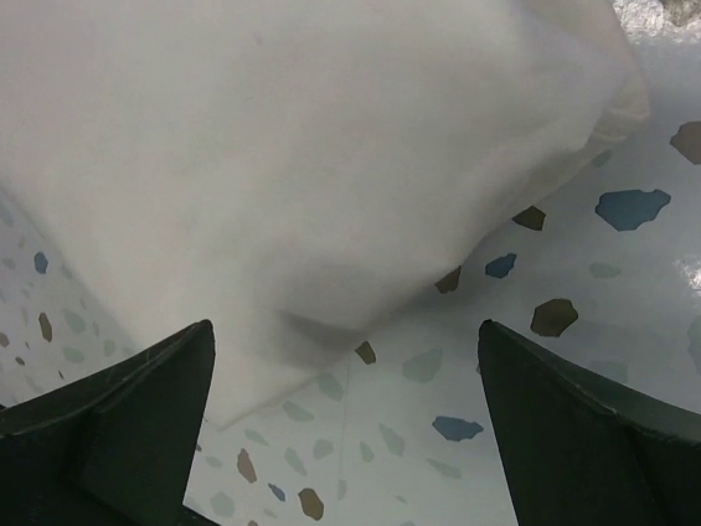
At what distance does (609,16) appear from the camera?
0.435 ft

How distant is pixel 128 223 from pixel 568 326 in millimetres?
166

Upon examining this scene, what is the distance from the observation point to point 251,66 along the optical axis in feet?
0.497

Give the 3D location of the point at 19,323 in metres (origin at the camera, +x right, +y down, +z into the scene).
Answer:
(-0.221, 0.040, 0.320)

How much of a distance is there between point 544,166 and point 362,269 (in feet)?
0.196

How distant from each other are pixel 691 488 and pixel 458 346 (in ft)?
0.407

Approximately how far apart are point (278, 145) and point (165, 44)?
5.7 centimetres

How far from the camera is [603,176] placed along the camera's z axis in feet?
0.474

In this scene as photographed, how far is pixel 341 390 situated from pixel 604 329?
0.108 metres

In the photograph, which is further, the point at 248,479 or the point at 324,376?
the point at 248,479

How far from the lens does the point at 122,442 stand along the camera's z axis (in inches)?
3.49

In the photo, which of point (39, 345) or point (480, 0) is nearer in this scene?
point (480, 0)

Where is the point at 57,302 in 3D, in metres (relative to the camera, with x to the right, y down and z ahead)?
(-0.177, 0.024, 0.293)

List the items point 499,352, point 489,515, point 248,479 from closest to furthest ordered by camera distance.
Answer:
point 499,352 → point 489,515 → point 248,479

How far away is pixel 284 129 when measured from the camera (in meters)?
0.151

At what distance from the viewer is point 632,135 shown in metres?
0.138

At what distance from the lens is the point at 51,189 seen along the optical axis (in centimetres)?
20.3

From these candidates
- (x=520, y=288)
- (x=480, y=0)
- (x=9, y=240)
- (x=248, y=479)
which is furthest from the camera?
(x=9, y=240)

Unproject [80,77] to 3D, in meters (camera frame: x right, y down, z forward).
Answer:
(-0.105, -0.072, 0.189)

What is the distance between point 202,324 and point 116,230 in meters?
0.080

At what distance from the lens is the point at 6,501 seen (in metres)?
0.059

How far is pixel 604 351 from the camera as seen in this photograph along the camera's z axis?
0.158 metres

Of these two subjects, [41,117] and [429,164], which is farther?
[41,117]
